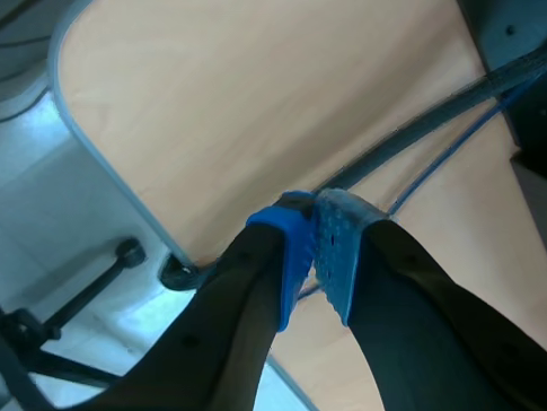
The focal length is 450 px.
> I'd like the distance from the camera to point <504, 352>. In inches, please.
roughly 2.6 inches
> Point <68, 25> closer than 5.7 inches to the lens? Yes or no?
no
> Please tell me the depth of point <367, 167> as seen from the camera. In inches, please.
roughly 10.8 inches
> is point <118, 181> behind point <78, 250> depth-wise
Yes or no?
no
